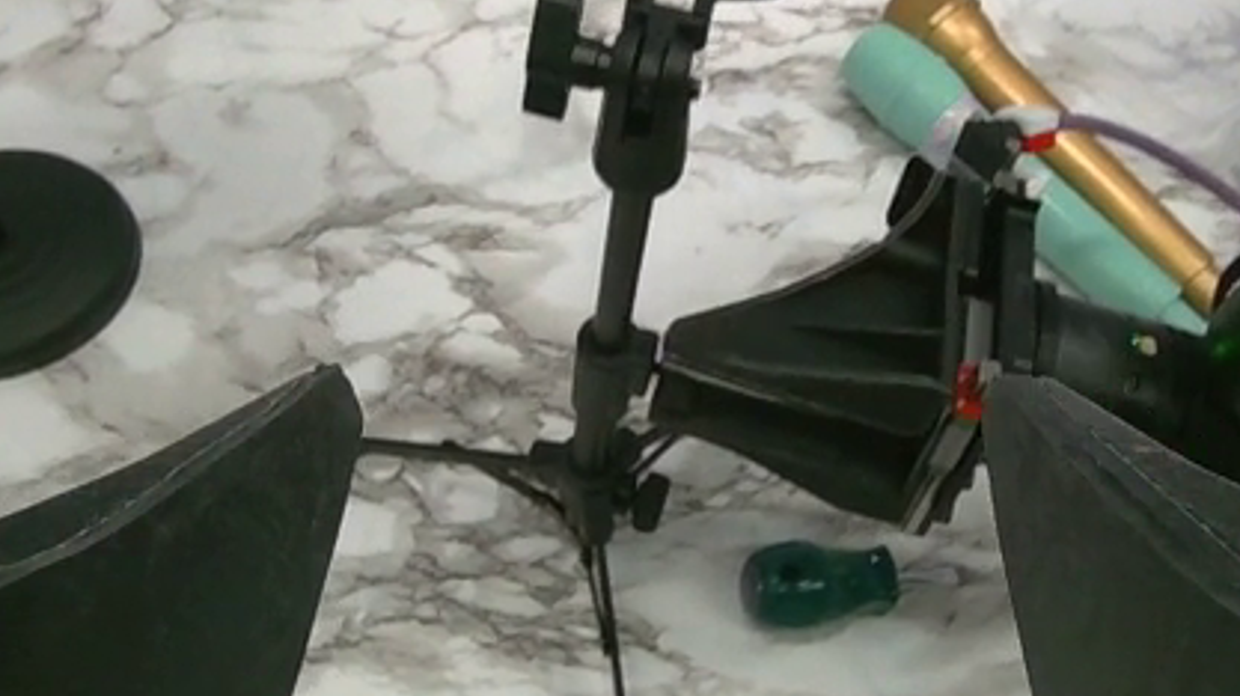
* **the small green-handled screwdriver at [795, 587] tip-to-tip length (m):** 0.061
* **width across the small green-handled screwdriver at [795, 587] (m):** 0.027
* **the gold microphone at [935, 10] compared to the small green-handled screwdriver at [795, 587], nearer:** small green-handled screwdriver
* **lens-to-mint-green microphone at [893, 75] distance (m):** 0.585
